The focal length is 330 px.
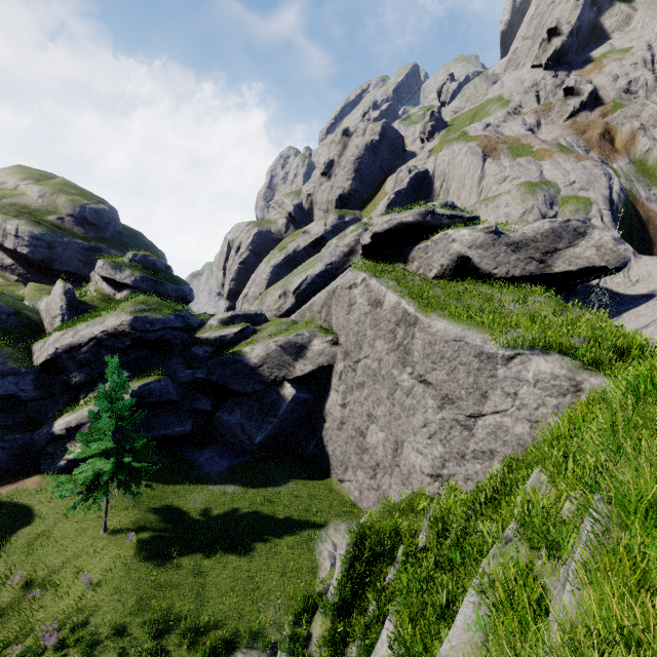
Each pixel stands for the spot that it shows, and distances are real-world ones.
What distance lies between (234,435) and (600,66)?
86.7 m

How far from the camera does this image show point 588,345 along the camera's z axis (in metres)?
15.1

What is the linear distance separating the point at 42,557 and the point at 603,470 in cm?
2660

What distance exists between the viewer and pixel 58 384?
26.3 metres

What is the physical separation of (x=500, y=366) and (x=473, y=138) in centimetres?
4794

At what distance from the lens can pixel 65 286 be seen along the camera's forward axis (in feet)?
94.3

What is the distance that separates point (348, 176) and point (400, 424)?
55589 millimetres

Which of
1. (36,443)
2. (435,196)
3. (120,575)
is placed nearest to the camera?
(120,575)

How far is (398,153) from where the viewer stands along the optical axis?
70.3 m

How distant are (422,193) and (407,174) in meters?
4.01

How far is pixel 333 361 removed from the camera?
29.3m

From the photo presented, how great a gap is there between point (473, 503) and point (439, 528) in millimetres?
3313

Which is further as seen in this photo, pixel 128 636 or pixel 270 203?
pixel 270 203

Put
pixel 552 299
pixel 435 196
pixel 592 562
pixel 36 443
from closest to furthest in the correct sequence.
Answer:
pixel 592 562 < pixel 552 299 < pixel 36 443 < pixel 435 196

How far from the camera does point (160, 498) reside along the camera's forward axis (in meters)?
23.4

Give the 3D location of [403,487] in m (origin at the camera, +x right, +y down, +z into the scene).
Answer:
(4.79, 10.07, 20.86)

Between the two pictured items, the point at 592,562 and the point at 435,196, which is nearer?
the point at 592,562

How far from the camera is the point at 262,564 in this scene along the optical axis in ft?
62.9

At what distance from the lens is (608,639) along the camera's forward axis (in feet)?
10.5

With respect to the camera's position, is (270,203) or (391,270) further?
(270,203)

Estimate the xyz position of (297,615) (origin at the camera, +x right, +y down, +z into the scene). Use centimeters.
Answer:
(-134, 1226, 1403)

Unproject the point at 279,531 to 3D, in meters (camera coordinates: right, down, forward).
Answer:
(-3.24, 13.48, 21.84)

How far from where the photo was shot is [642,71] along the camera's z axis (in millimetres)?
53625
